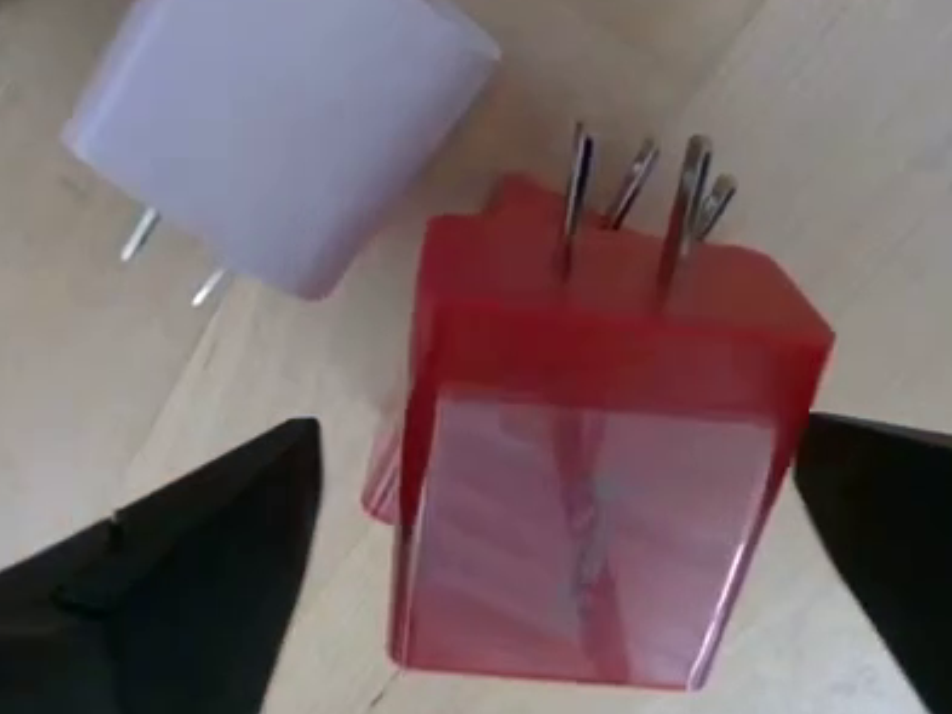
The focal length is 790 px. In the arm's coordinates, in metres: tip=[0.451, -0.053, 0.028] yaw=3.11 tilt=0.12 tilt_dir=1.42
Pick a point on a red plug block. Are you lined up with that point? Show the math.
Red plug block: pixel (585, 516)
Spot straight below the gripper: (572, 454)
Error right in the image ~ 0.000 m
Error up in the image ~ 0.004 m
Image right, in the arm's axes = (cos(yaw), sin(yaw)) = (cos(3.11), sin(3.11)) = (-1.000, 0.032)
Image up, in the arm's axes = (-sin(yaw), cos(yaw)) = (-0.032, -1.000)
Move = error right * image right + error up * image up = 0.000 * (-1.000, 0.032) + 0.004 * (-0.032, -1.000) = (0.000, -0.004) m
Goal = tip + move = (0.451, -0.053) + (0.000, -0.004) = (0.451, -0.057) m
Distance to move = sqrt(0.000**2 + (-0.004)**2) = 0.004 m
Lined up (within 0.02 m)? 0.004 < 0.02, so yes
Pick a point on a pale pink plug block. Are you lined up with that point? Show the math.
Pale pink plug block: pixel (277, 117)
Spot straight below the gripper: (572, 454)
Error right in the image ~ -0.038 m
Error up in the image ~ 0.044 m
Image right, in the arm's axes = (cos(yaw), sin(yaw)) = (cos(3.11), sin(3.11)) = (-1.000, 0.032)
Image up, in the arm's axes = (-sin(yaw), cos(yaw)) = (-0.032, -1.000)
Move = error right * image right + error up * image up = -0.038 * (-1.000, 0.032) + 0.044 * (-0.032, -1.000) = (0.037, -0.045) m
Goal = tip + move = (0.451, -0.053) + (0.037, -0.045) = (0.488, -0.098) m
Distance to move = sqrt(0.037**2 + (-0.045)**2) = 0.058 m
Lined up (within 0.02 m)? 0.058 >= 0.02, so no
